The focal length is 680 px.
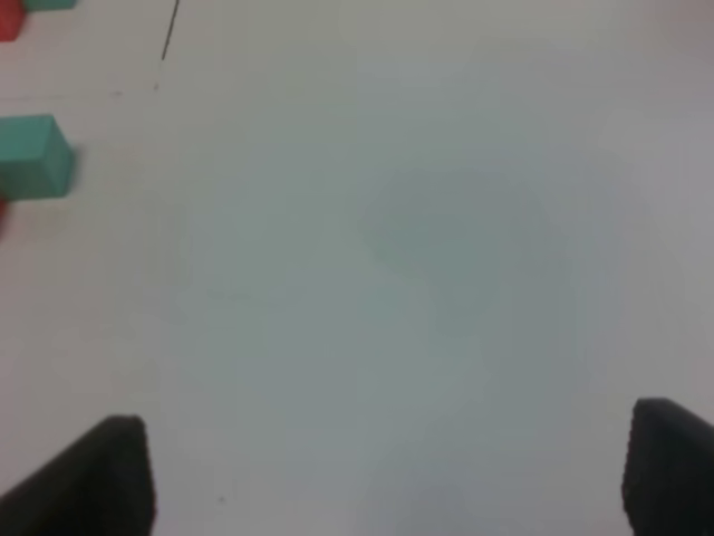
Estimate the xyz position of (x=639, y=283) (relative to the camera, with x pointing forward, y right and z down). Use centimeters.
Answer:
(42.0, 17.2, 0.9)

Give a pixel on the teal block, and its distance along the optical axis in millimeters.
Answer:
[36,156], 440 millimeters

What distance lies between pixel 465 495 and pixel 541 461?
4.4 centimetres

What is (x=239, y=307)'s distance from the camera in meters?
0.416

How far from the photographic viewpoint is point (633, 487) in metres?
0.118

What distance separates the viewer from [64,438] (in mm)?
370

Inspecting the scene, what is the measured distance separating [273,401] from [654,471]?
289 mm

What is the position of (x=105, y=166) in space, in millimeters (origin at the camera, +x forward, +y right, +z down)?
(485, -180, -72)

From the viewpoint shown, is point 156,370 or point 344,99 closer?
point 156,370

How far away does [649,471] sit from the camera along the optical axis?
11.1cm

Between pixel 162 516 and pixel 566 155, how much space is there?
0.347 m

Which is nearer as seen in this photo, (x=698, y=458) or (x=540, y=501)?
(x=698, y=458)

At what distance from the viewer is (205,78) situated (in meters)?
0.538

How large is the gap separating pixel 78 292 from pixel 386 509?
231 mm

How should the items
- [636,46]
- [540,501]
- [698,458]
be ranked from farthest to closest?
[636,46], [540,501], [698,458]

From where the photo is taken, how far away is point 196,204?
46.4cm

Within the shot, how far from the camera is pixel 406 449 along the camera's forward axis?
0.363 meters

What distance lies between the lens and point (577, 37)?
1.826ft
